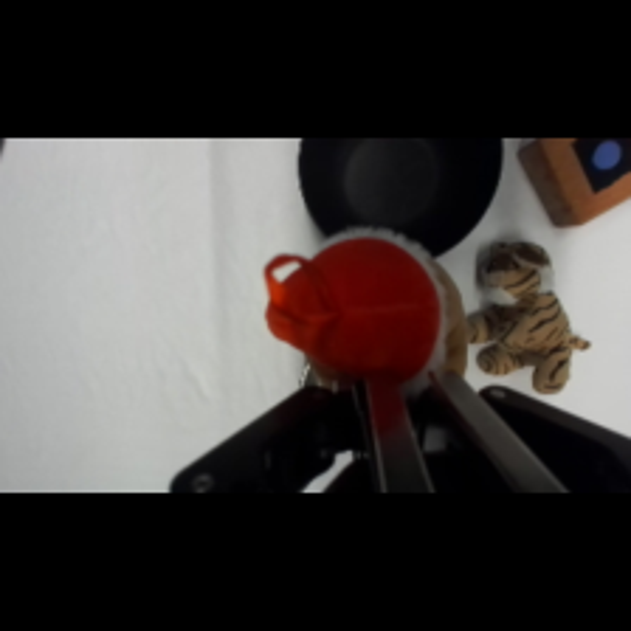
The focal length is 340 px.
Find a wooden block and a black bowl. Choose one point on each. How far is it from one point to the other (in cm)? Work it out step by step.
Wooden block: at (567, 176), depth ≈ 31.0 cm
Black bowl: at (432, 192), depth ≈ 35.4 cm
Offset across the image ≈ 10.8 cm
Depth offset = 35.4 − 31.0 = 4.4 cm
Distance = √(offset across the image² + depth offset²) = √(10.8² + 4.4²) = 11.7 cm
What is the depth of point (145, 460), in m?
0.446
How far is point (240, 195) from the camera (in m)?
0.376
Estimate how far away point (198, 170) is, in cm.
37.6
